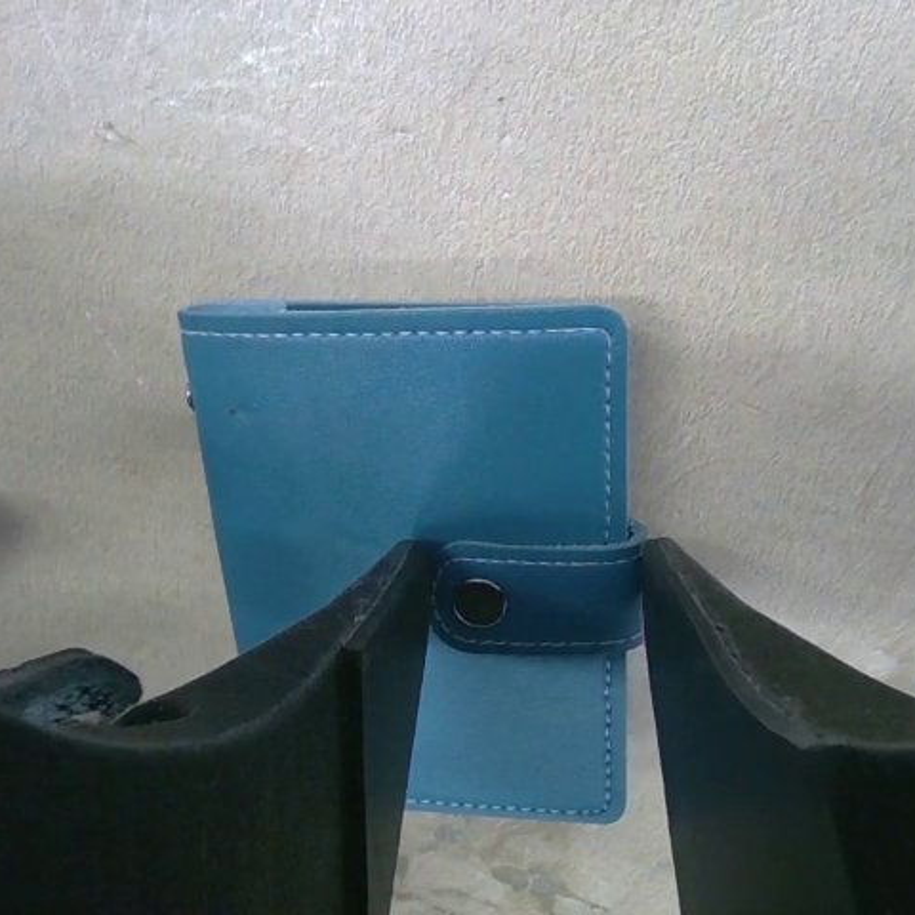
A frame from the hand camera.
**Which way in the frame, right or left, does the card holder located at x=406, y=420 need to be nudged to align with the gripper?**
right

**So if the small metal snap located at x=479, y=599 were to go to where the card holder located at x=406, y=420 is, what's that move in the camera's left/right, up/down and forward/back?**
1.2 cm left / 3.2 cm up / 0.4 cm back

